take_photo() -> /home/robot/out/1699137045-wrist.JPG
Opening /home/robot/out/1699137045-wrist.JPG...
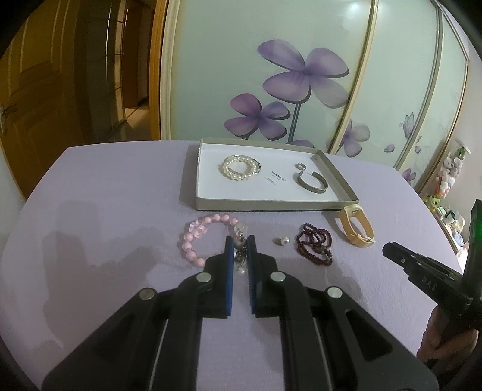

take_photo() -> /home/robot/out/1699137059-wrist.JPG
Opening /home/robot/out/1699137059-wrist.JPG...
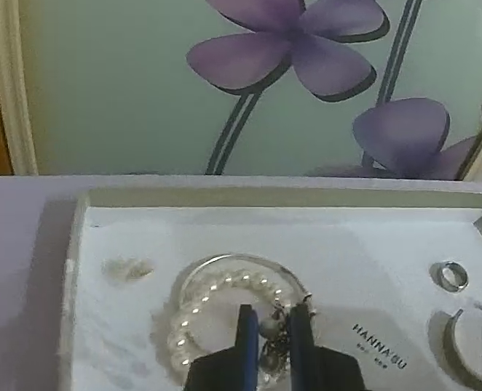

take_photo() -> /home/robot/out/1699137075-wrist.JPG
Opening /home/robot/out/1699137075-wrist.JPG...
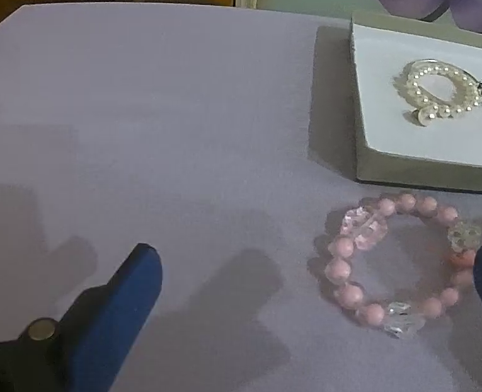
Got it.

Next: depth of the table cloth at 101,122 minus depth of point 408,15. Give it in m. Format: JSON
{"answer_m": -0.377}

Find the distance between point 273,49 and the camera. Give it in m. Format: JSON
{"answer_m": 0.309}

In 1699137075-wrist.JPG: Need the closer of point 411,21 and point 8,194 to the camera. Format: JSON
{"answer": "point 8,194"}

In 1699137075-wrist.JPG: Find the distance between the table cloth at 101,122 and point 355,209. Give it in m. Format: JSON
{"answer_m": 0.176}

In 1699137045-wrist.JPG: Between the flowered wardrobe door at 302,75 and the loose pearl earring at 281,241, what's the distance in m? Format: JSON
{"answer_m": 0.687}

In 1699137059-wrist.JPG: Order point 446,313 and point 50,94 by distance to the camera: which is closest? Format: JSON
{"answer": "point 446,313"}

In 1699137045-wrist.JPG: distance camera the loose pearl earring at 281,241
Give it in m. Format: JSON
{"answer_m": 0.240}

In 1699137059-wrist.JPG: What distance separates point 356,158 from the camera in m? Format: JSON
{"answer_m": 0.761}

